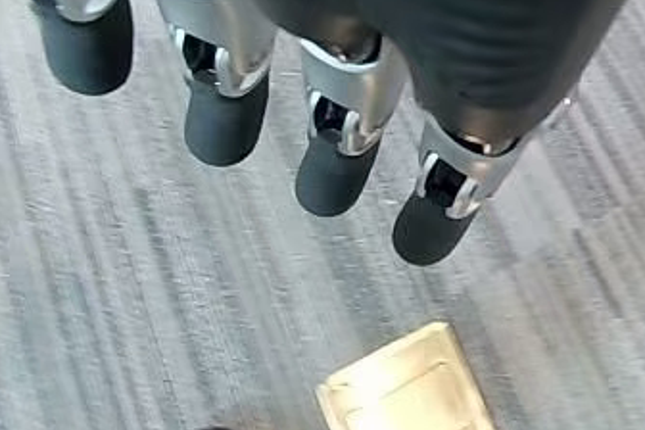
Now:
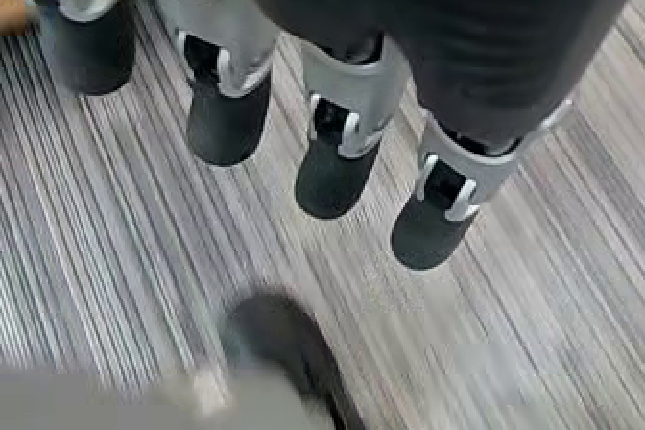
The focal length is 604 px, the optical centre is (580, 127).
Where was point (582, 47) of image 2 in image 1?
on the gripper
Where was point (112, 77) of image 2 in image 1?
on the gripper
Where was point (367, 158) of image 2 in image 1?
on the gripper
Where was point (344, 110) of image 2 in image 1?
on the gripper
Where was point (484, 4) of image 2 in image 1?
on the gripper
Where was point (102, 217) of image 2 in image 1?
out of view
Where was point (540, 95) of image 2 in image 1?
on the gripper
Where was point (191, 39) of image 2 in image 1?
on the gripper
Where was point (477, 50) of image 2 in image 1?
on the gripper
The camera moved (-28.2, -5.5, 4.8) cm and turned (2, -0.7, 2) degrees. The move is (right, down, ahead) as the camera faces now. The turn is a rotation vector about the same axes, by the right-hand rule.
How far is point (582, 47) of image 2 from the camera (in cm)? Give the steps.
Match in image 1: it moves with the camera, so can't triangulate
Depth ≈ 7.1 cm
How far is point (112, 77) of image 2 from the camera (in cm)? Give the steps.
Match in image 1: it moves with the camera, so can't triangulate
Depth ≈ 12.6 cm
